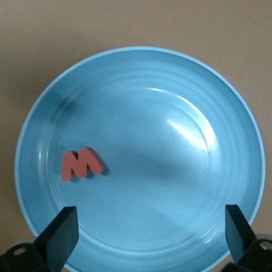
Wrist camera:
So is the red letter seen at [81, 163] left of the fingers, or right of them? That's left.
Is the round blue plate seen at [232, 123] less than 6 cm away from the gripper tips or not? no
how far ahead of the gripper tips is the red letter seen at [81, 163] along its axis 4.6 cm along the approach axis.
